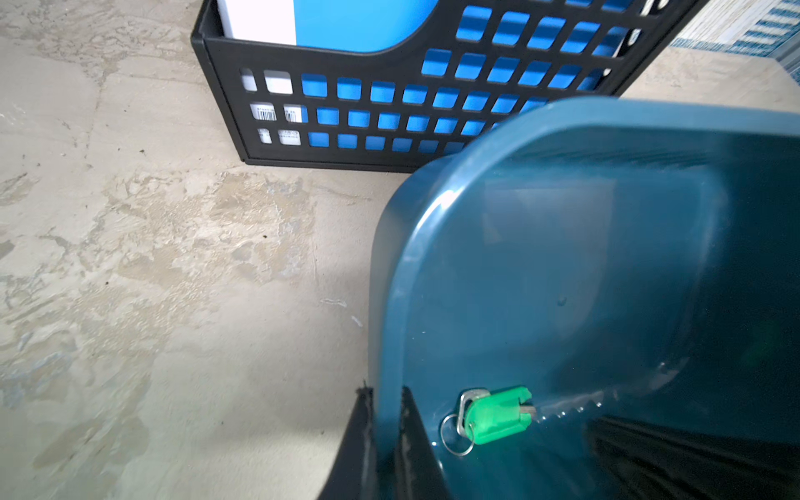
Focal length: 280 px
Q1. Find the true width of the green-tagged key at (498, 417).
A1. 24 mm.

